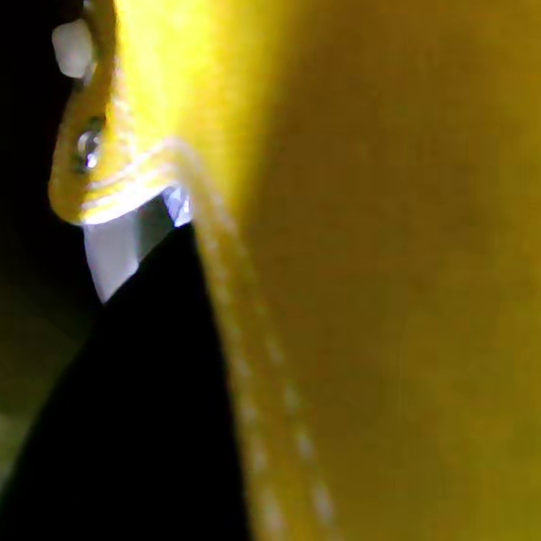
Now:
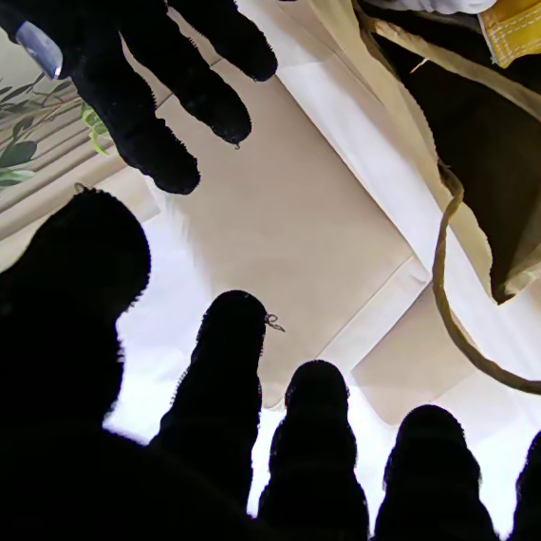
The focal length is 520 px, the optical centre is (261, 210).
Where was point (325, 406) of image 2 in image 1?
moved
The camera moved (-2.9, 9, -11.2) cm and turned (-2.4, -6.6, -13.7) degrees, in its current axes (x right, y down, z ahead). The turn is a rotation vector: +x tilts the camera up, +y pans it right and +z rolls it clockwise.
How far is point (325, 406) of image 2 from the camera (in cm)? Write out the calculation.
Match in image 1: it moved, so can't triangulate
Depth by eye ≈ 12.3 cm
